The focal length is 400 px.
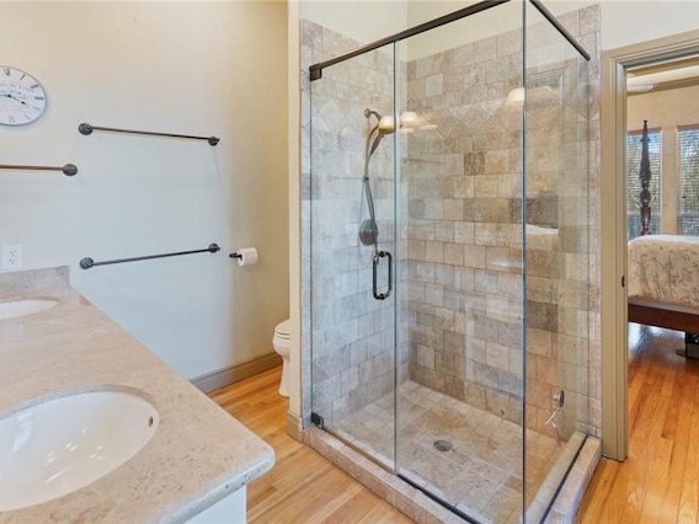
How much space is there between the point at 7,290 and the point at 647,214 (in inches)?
236

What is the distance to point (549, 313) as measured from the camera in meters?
2.15

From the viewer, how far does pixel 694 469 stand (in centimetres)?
198

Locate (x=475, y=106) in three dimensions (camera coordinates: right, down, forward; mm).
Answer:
(767, -946, 2453)

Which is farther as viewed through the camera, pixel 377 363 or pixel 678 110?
pixel 678 110

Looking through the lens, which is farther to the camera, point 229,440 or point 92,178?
point 92,178

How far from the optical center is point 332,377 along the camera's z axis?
2416mm

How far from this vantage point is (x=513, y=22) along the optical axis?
7.17ft

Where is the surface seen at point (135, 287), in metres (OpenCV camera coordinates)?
(-1.26, 0.15, 2.38)

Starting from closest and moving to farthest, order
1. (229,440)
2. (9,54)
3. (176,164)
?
(229,440)
(9,54)
(176,164)

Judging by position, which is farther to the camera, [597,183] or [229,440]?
[597,183]

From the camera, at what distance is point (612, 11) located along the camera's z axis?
1.91 metres

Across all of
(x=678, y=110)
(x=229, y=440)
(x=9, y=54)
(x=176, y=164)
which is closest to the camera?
(x=229, y=440)

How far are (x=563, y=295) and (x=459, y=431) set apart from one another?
3.20 ft

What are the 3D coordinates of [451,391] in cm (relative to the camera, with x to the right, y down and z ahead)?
(68, 87, 270)

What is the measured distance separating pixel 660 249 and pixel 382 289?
260 centimetres

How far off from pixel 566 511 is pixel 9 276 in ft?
8.75

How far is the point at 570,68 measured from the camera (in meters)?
1.98

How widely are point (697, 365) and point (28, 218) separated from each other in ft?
15.1

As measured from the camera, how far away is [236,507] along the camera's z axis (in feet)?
2.34

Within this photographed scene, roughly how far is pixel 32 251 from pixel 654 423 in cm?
355

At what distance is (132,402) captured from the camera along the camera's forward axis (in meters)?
0.94

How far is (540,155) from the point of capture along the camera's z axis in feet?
6.62
